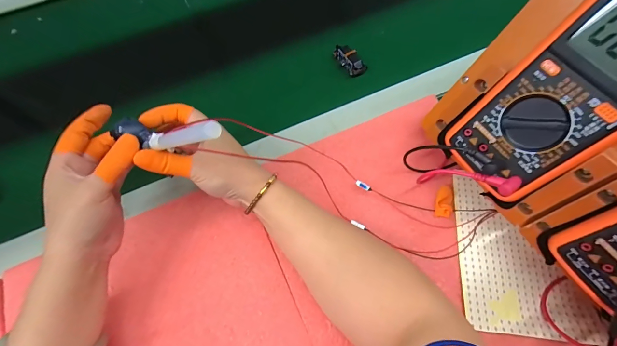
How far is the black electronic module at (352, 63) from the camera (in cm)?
42.2
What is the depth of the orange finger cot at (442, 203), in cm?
32.9
